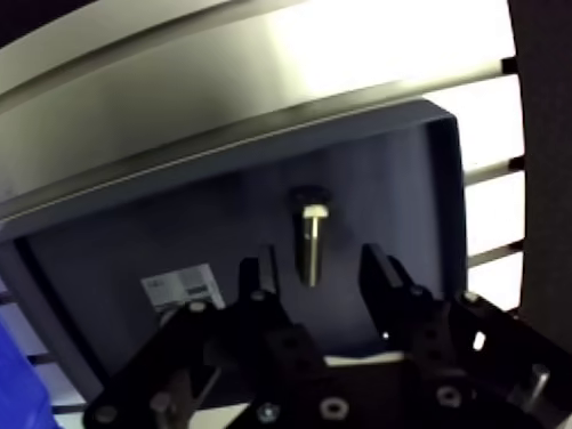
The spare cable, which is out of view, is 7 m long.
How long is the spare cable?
7 m
Checking: how far is the metal bolt located at <311, 237> from the surface at <323, 103>, in cm? Tell me briefly.
Roughly 5.8 cm in a straight line.
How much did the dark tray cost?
Can't tell from the photo.
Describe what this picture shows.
A black robotic gripper reaches over a dark tray that holds a shiny metal bolt and has a pale label, with a pale metallic surface behind it.
For the surface at <133, 338> and the black tray located at <411, 171>, whose distance to the camera is larger? Answer in a sentence.
The surface at <133, 338> is the farther one.
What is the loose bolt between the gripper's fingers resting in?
It is resting in the dark tray.
